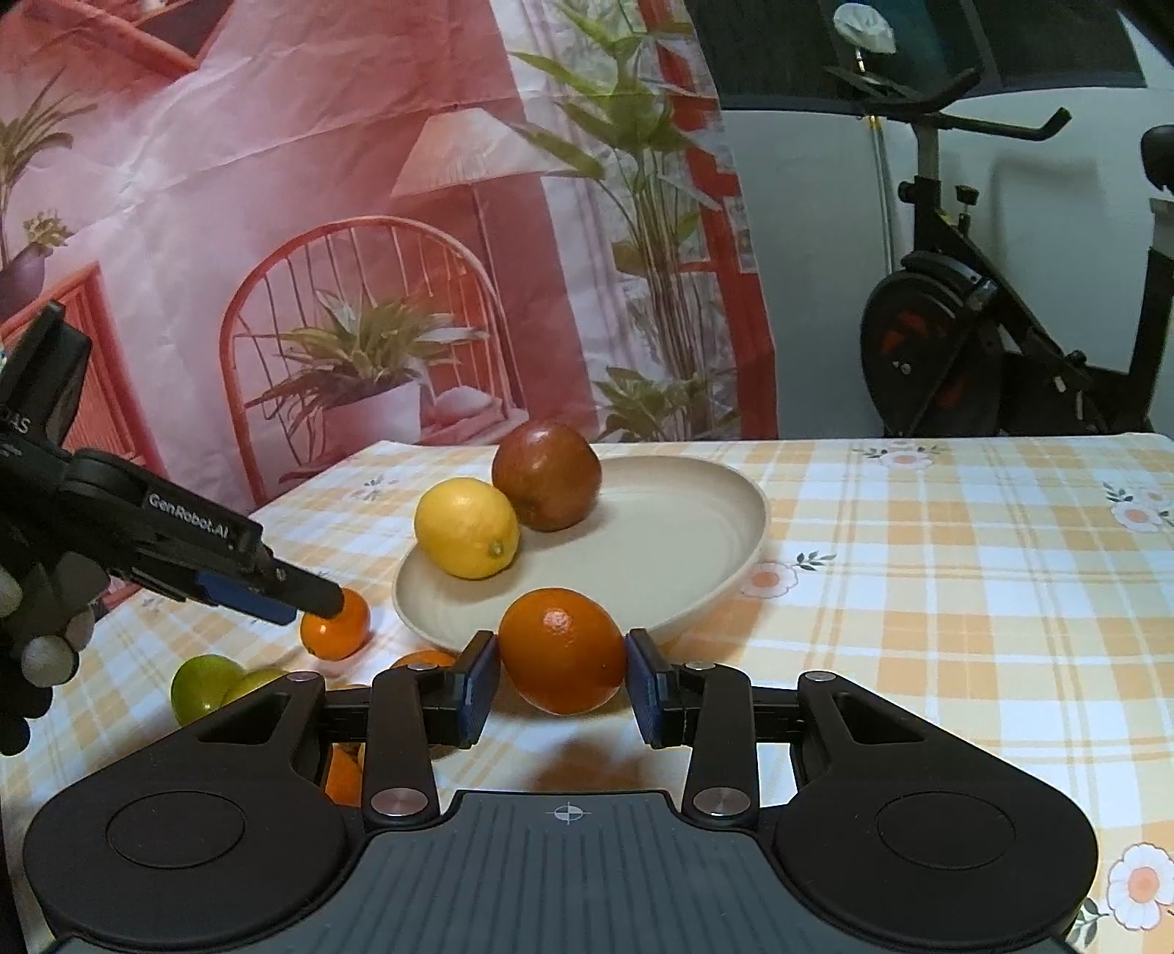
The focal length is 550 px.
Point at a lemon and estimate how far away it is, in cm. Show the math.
Pixel: (467, 525)
Edge pixels: (441, 482), (493, 574)
Apparent size = sqrt((493 - 441)^2 + (574 - 482)^2) = 106 px
Actual size ≈ 5.7 cm
Distance from the camera = focal length * actual size / apparent size = 550 * 5.7 / 106 = 29.6 cm
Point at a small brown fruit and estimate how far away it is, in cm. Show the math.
Pixel: (548, 472)
Edge pixels: (516, 428), (581, 520)
Apparent size = sqrt((581 - 516)^2 + (520 - 428)^2) = 113 px
Actual size ≈ 6.7 cm
Distance from the camera = focal length * actual size / apparent size = 550 * 6.7 / 113 = 32.6 cm
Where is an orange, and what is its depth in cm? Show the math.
Pixel: (560, 643)
Edge pixels: (529, 592), (595, 707)
Apparent size = sqrt((595 - 529)^2 + (707 - 592)^2) = 133 px
Actual size ≈ 3.3 cm
Distance from the camera = focal length * actual size / apparent size = 550 * 3.3 / 133 = 13.6 cm
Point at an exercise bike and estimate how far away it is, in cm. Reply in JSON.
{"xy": [939, 365], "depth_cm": 96.3}
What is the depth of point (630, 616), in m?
0.240
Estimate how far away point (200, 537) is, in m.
0.172
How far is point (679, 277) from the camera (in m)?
0.840
